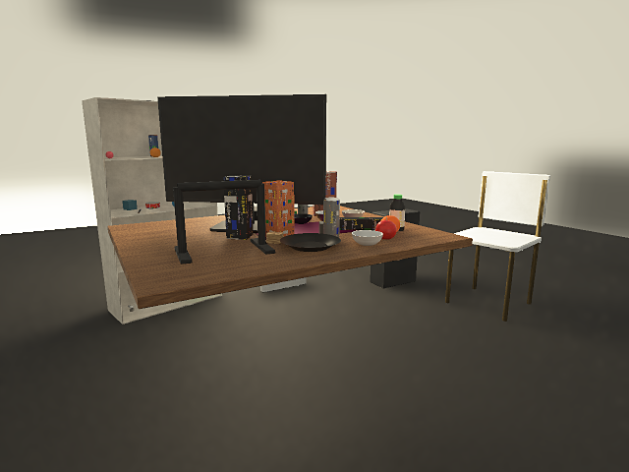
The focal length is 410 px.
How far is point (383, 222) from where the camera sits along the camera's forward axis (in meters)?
1.306

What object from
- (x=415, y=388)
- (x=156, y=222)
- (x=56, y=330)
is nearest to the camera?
(x=156, y=222)

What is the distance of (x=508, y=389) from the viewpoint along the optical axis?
1.766 m

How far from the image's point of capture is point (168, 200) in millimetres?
1514

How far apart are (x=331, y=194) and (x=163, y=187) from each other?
1459 millimetres

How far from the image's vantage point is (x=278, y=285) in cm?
294.4

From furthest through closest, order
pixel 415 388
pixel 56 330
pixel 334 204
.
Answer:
1. pixel 56 330
2. pixel 415 388
3. pixel 334 204

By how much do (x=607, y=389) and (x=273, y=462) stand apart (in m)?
1.474

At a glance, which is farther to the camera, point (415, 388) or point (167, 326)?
point (167, 326)

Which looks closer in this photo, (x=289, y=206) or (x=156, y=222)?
(x=289, y=206)

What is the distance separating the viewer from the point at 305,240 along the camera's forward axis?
129.0cm

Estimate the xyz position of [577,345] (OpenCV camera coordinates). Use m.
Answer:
(1.393, 0.580, 2.147)

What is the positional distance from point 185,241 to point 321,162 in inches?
21.45

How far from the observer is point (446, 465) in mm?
1355

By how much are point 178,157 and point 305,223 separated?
525mm

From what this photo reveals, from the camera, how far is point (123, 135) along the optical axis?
2.472 metres

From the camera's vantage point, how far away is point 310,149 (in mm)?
1398

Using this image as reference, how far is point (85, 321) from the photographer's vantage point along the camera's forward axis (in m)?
2.437

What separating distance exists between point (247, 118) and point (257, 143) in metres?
0.090

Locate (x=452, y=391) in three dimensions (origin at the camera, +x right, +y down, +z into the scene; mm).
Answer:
(597, 673, 1752)

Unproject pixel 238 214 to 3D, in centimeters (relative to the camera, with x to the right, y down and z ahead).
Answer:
(-24.6, -6.8, 130.9)

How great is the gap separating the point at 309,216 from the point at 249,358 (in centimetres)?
85.9
